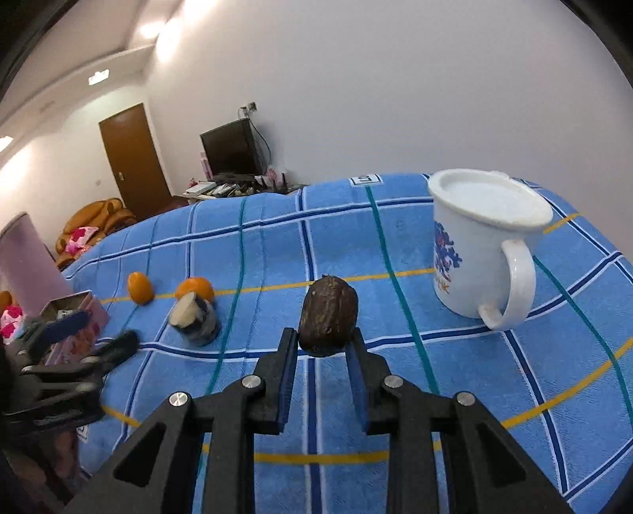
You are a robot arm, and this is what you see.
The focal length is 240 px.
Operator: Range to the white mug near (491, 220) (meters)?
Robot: 0.110
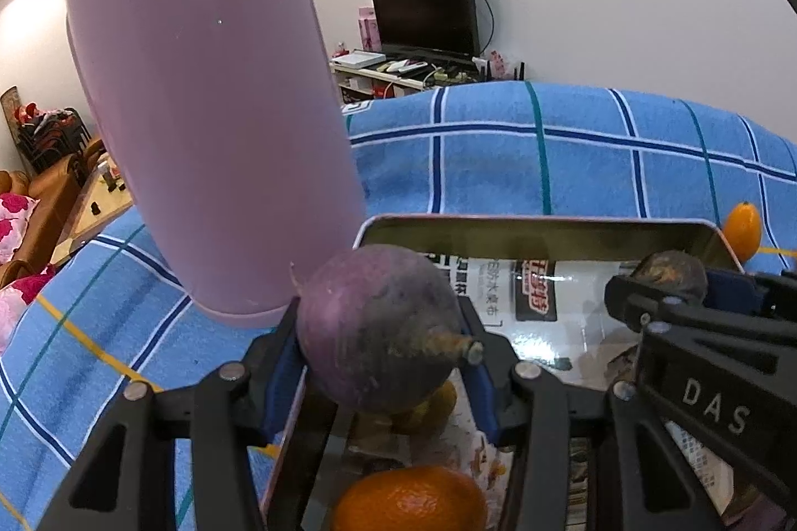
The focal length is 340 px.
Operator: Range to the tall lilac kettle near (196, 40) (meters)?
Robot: 0.100
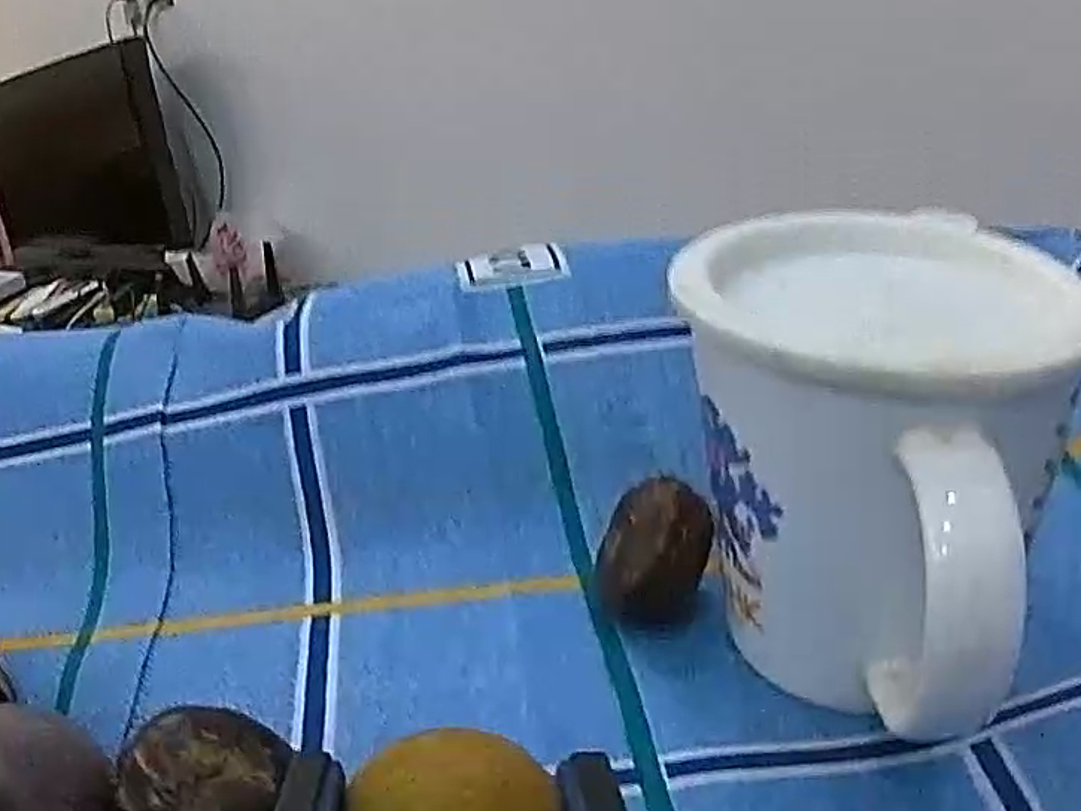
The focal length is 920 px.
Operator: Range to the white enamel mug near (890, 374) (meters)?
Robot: 0.146
